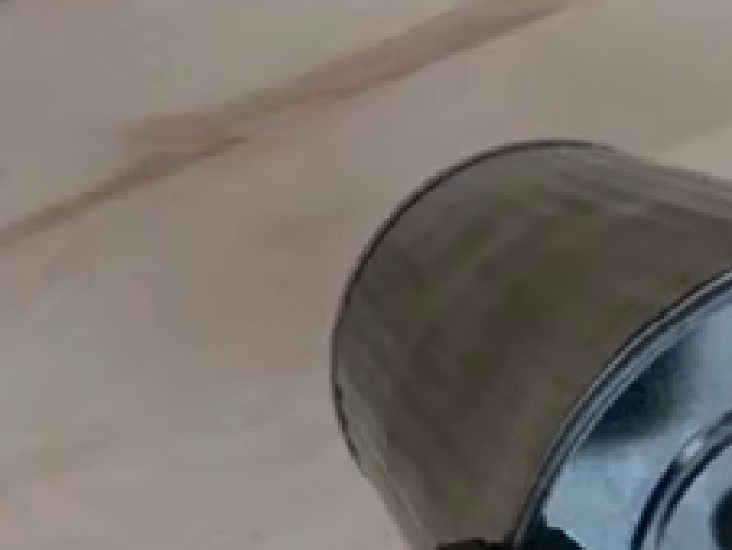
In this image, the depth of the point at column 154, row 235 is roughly 0.262 metres.
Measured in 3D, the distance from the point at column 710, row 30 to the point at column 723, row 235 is 0.214 metres.
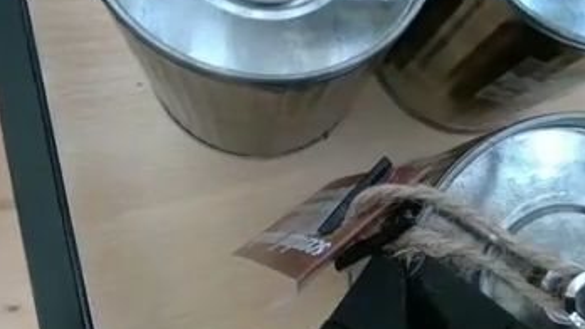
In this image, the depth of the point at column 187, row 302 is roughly 0.184 metres.
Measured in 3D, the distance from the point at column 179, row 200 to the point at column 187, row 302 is 0.034 metres.
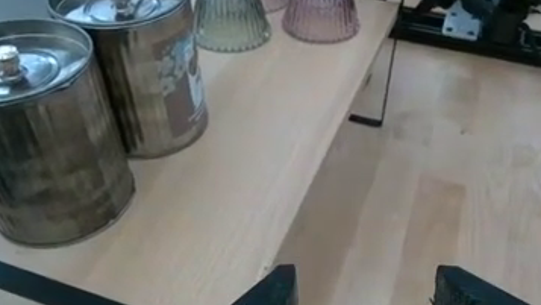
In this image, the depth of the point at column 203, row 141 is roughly 0.327 metres.
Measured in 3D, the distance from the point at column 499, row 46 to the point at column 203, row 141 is 0.544 metres.
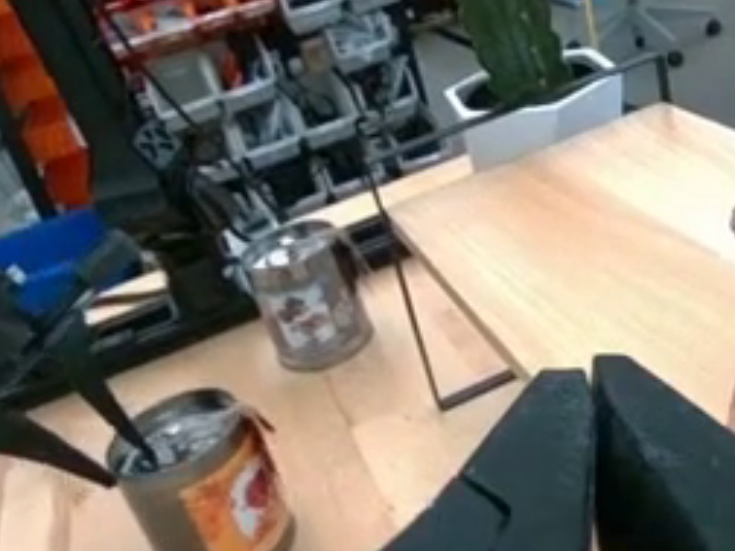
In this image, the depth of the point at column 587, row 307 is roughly 0.411 metres.
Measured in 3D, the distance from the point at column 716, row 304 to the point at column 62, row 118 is 2.607 metres.
